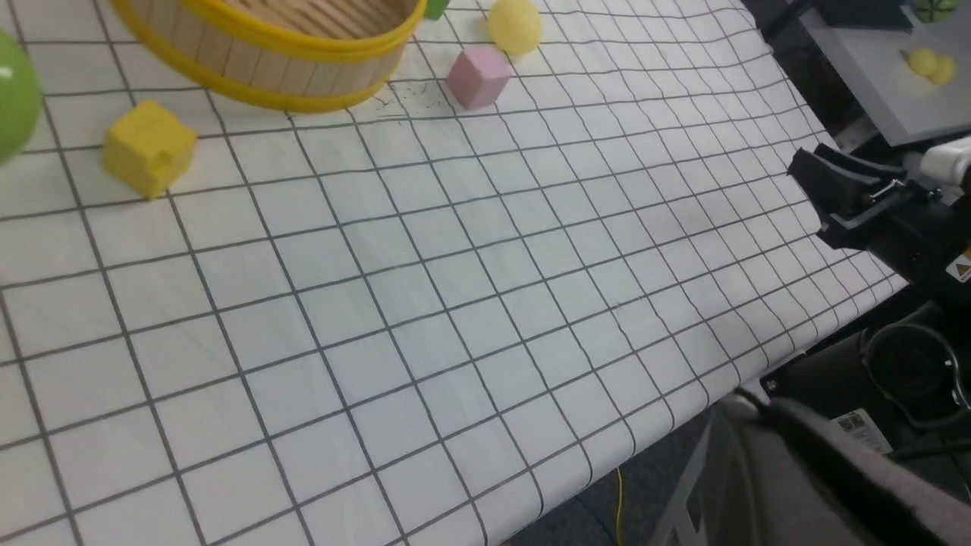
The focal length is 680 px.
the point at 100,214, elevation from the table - 0 mm
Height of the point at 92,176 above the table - 0 mm
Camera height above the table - 388 mm
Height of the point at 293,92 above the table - 21 mm
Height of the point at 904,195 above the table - 180 mm
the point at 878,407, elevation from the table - 88 mm
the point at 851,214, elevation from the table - 143 mm
